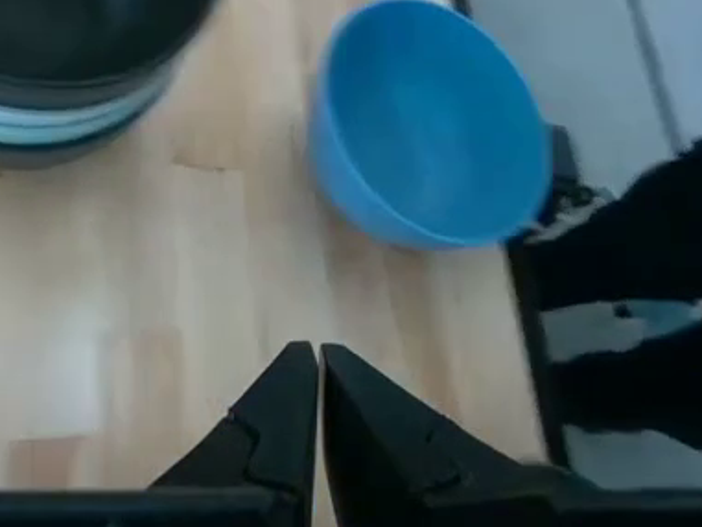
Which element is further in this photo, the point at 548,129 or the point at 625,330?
the point at 625,330

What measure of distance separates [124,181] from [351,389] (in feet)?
0.866

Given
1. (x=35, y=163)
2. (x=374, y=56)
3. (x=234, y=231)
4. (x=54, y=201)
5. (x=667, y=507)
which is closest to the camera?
(x=667, y=507)

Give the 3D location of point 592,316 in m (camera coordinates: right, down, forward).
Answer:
(0.651, 0.144, 1.742)

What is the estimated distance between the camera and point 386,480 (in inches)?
2.63

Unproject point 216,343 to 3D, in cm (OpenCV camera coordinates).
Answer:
(-7.2, 4.3, 31.2)

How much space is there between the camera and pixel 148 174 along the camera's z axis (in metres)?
0.318

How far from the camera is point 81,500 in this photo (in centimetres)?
3.3

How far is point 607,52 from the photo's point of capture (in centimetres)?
210.7

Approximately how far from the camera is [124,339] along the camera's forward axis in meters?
0.288

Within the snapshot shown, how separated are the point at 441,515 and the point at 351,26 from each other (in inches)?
12.58

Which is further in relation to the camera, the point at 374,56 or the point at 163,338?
the point at 374,56

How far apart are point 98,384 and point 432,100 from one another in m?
0.268

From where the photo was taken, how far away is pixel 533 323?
42.8cm

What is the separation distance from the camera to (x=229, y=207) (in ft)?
1.107

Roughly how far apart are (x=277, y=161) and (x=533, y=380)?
222 millimetres

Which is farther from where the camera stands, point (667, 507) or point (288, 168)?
point (288, 168)

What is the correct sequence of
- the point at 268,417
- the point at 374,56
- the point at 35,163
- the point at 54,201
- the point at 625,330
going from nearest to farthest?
the point at 268,417 < the point at 35,163 < the point at 54,201 < the point at 374,56 < the point at 625,330

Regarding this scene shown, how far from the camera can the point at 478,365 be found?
15.62 inches

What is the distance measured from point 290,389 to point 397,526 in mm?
25

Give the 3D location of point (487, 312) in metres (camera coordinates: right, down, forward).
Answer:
(0.088, 0.032, 0.412)

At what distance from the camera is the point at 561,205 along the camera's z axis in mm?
417

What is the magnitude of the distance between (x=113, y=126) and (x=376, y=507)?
0.679 ft
